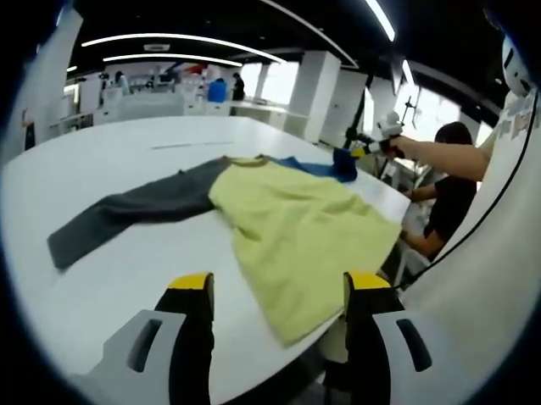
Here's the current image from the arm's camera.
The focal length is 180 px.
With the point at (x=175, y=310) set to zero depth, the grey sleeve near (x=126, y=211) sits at 14.1 cm.
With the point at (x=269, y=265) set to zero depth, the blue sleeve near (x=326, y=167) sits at 37.6 cm.
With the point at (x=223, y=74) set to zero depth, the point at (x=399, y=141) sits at -470.8 cm.
